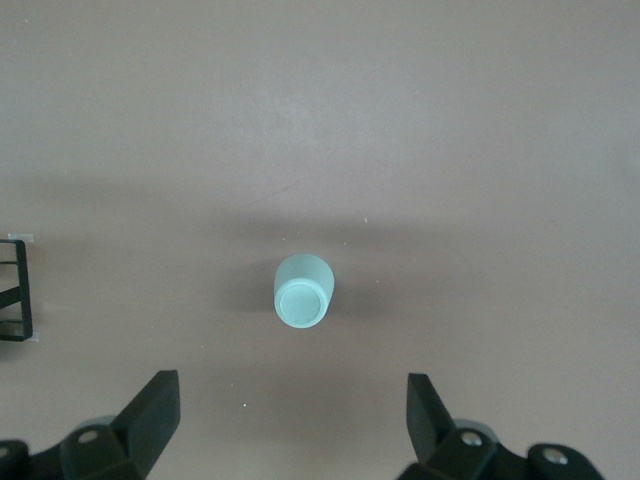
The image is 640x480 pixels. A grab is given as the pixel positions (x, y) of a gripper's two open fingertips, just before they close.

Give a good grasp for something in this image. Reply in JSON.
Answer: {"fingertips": [[268, 285], [337, 295]]}

